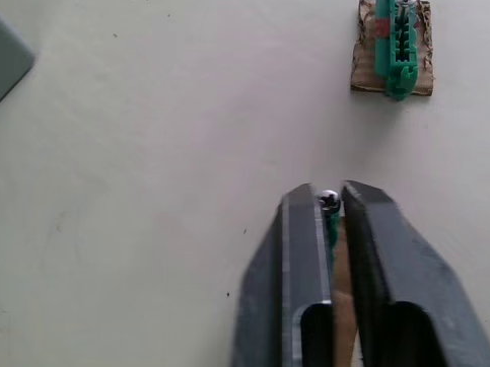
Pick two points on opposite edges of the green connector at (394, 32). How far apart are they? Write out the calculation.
True size: about 1.3 cm
Edges: (376, 32), (416, 32)
Size in pixels = 416 - 376 = 40 px
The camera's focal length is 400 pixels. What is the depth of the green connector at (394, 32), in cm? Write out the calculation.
Distance from the camera = focal length * true size / size in pixels = 400 * 1.3 / 40 = 13.0 cm
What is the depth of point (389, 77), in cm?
12.7
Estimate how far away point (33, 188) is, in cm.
13.3
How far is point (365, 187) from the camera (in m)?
0.10
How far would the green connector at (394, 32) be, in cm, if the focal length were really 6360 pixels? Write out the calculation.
Distance from the camera = focal length * true size / size in pixels = 6360 * 1.3 / 40 = 206.7 cm
